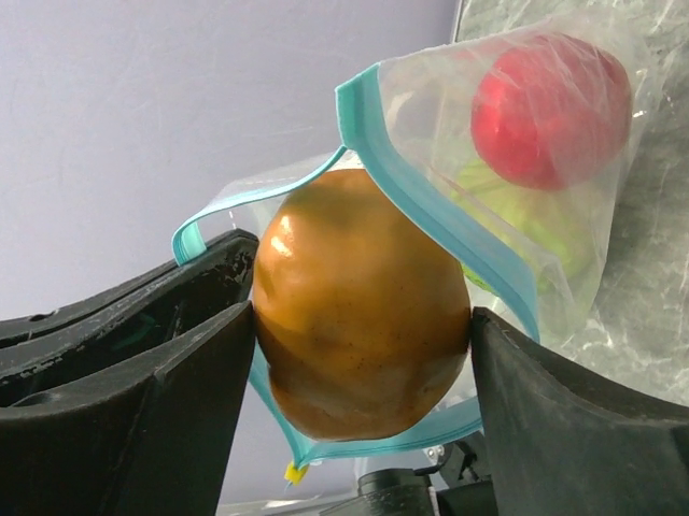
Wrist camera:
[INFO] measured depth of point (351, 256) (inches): 4.6
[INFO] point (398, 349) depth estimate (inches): 4.8
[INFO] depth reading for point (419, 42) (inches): 20.0
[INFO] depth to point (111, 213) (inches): 18.7
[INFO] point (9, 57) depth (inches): 16.2
